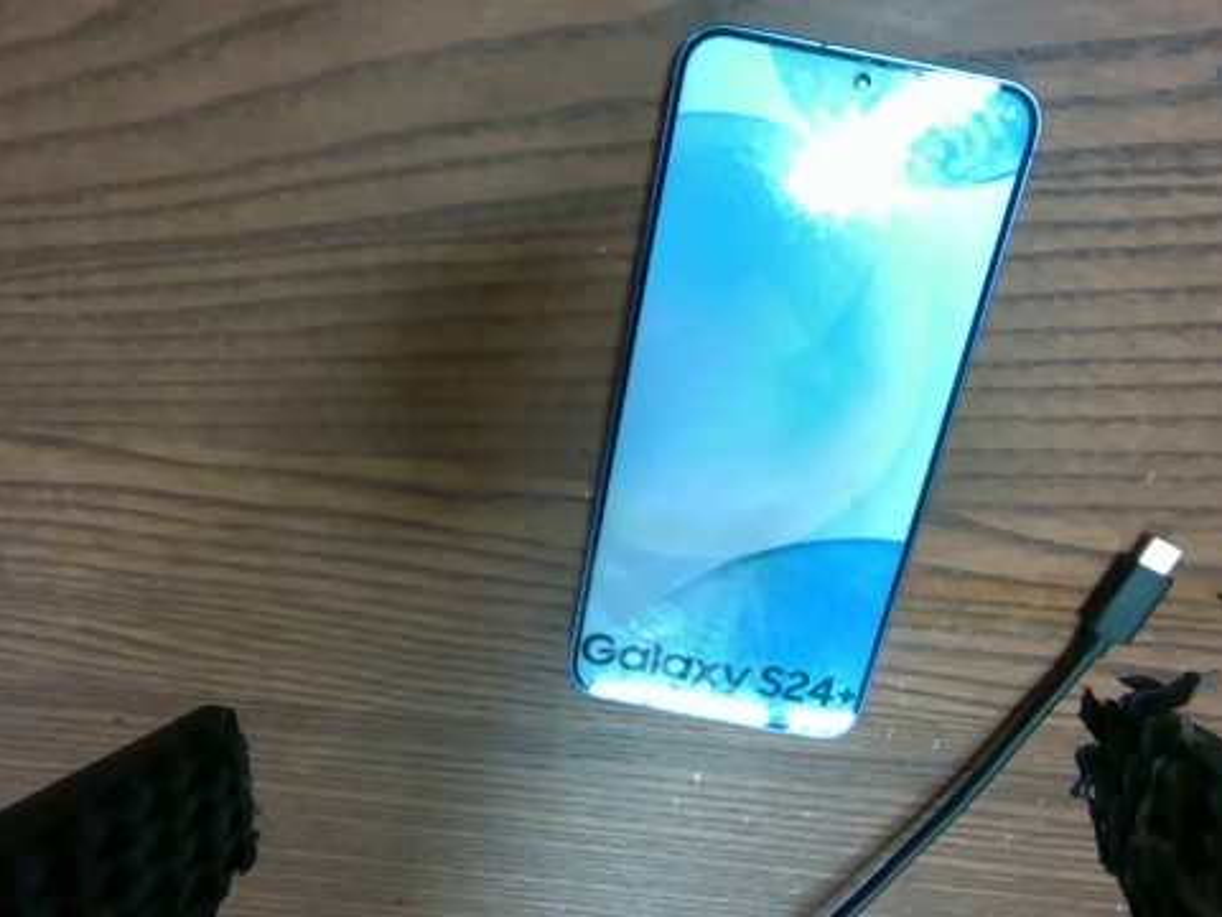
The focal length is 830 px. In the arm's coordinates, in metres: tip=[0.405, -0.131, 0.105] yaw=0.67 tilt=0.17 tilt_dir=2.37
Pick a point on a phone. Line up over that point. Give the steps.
Phone: pixel (846, 154)
Where the gripper would land: (656, 480)
Error right in the picture ≈ 0.039 m
Error up in the picture ≈ 0.073 m
Picture right, in the arm's axes = (cos(yaw), sin(yaw)) = (cos(0.67), sin(0.67)) = (0.784, 0.621)
Picture up, in the arm's axes = (-sin(yaw), cos(yaw)) = (-0.621, 0.784)
Move = error right · picture right + error up · picture up = 0.039 · (0.784, 0.621) + 0.073 · (-0.621, 0.784) = (-0.015, 0.081) m
New position = tip + move = (0.405, -0.131) + (-0.015, 0.081) = (0.390, -0.050) m
Length of the move = √((-0.015)² + 0.081²) = 0.082 m
Lined up to begin with (within 0.02 m)? 0.082 ≥ 0.02, so no
